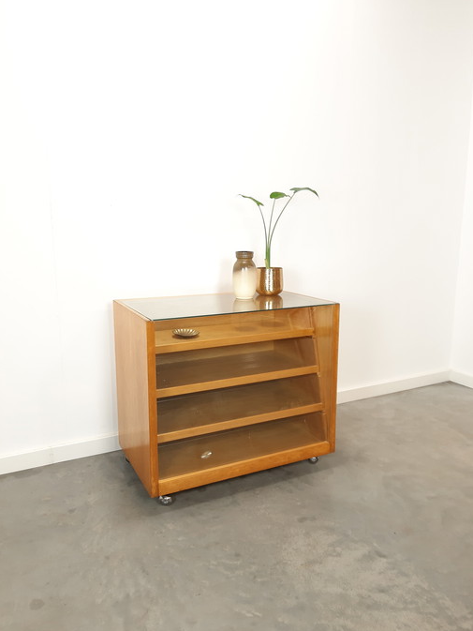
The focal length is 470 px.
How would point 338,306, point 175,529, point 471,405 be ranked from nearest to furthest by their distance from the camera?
point 175,529 < point 338,306 < point 471,405

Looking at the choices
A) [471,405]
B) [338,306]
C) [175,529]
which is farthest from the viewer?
[471,405]

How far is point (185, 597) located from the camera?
5.12 feet

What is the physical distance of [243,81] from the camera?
2650 millimetres

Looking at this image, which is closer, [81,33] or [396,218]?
[81,33]

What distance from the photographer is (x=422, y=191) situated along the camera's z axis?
3.45 m

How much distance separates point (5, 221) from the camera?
7.25 ft

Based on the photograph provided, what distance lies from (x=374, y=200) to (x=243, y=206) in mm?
1041

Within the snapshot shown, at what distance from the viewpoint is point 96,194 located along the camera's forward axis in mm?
2380

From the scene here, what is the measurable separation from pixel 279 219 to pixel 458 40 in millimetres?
1982

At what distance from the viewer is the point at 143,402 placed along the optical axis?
2005 millimetres

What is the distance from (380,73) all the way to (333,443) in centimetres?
240

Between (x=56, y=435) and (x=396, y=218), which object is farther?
(x=396, y=218)

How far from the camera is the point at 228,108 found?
263 centimetres

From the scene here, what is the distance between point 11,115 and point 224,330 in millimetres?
1391

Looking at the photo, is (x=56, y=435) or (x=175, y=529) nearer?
(x=175, y=529)

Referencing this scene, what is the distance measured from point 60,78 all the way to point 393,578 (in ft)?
8.32

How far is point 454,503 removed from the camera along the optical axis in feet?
6.93

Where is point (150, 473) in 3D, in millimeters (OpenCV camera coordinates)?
(-365, 667, 1987)

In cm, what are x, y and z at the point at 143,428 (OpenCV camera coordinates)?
(-40, 49, 204)

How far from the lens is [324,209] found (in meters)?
3.05

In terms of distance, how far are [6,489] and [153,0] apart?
247 cm

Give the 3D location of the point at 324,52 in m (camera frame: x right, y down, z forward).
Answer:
(0.54, -1.61, 2.87)
